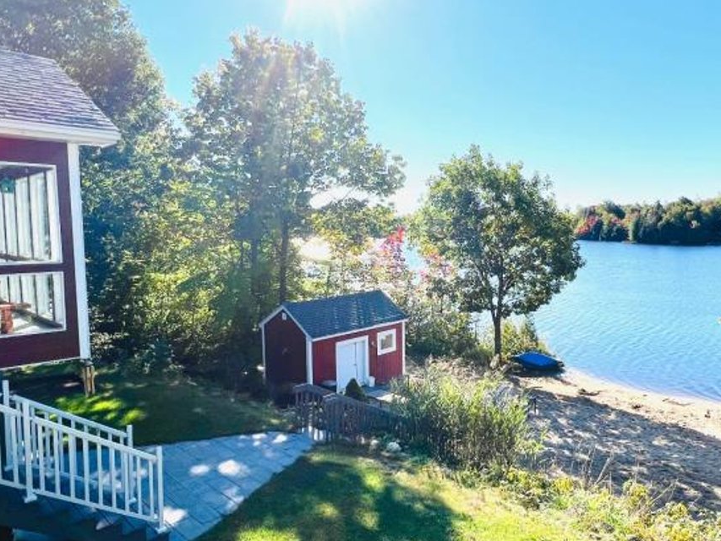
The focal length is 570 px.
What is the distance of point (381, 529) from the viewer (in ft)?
23.7

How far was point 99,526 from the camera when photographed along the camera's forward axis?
22.8ft

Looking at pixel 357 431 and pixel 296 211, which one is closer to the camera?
pixel 357 431

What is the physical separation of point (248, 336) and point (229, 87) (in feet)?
25.6

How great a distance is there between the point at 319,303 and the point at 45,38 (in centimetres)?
1212

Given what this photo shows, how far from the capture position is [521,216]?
21276 mm

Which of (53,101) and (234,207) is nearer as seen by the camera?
(53,101)

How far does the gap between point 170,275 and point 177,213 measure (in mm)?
2107

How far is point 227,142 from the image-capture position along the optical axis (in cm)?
1878

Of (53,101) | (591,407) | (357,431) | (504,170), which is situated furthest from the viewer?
(504,170)

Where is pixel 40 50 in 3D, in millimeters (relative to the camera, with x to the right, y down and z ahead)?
(-9763, -6901, 19726)

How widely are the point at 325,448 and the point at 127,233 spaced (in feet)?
34.4

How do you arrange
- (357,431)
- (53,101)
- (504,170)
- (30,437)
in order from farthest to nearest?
1. (504,170)
2. (357,431)
3. (53,101)
4. (30,437)

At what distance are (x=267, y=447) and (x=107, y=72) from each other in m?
15.3

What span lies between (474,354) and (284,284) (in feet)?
28.1

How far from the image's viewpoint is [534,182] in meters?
21.7

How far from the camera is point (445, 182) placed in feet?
72.1

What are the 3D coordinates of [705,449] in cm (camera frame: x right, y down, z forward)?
(860, 447, 1302)

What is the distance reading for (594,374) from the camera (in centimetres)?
2273

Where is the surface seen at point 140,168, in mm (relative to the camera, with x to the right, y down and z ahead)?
(-6848, -3273, 19701)

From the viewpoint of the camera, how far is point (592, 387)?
20.4 meters

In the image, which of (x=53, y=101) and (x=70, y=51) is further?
(x=70, y=51)

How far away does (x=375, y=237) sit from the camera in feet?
73.0
